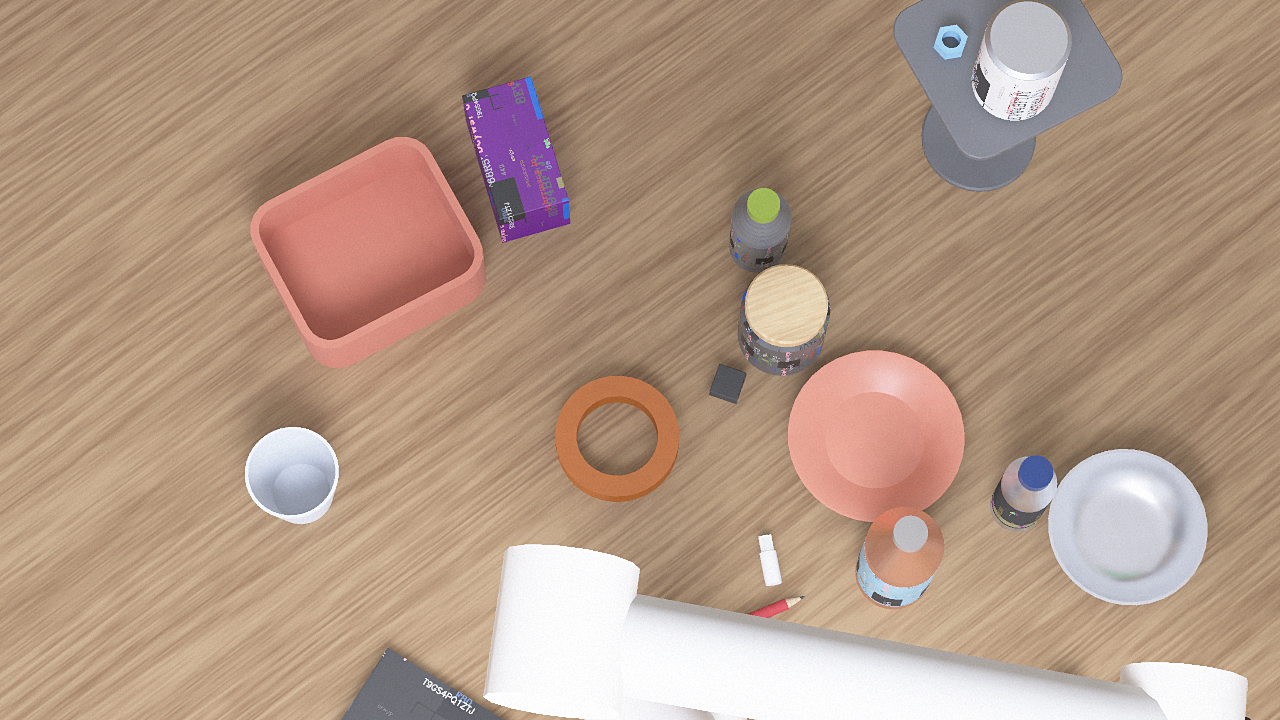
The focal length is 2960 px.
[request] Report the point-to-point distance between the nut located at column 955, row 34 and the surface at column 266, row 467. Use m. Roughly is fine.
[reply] 0.7 meters.
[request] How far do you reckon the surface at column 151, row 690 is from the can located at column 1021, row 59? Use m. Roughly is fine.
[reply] 1.0 meters.
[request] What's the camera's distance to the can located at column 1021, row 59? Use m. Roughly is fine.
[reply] 2.5 meters.
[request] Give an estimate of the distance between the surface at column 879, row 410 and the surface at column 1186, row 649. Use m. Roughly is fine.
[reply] 0.4 meters.
